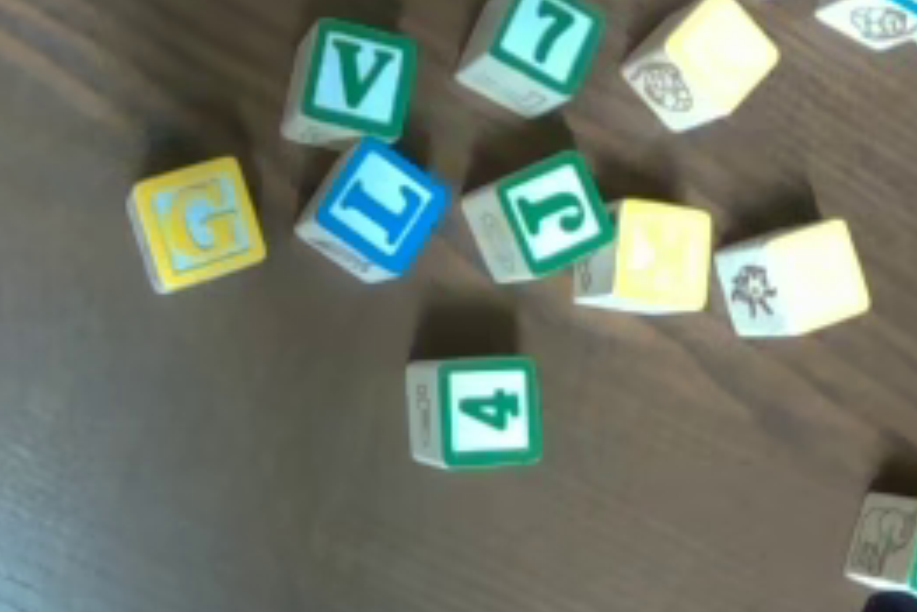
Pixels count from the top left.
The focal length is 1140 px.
- Moving the yellow cube at x=705, y=61 toward the blue-lettered cube at x=376, y=208: up or down, as seen in the picture?
- Down
- Is the gripper opening of 0.01 metres wide enough to fit around the blue-lettered cube at x=376, y=208? Answer yes or no.
- No
- Which direction, right or left, would a robot push the blue-lettered cube at x=376, y=208 to get it to the yellow cube at x=705, y=61?
- Right
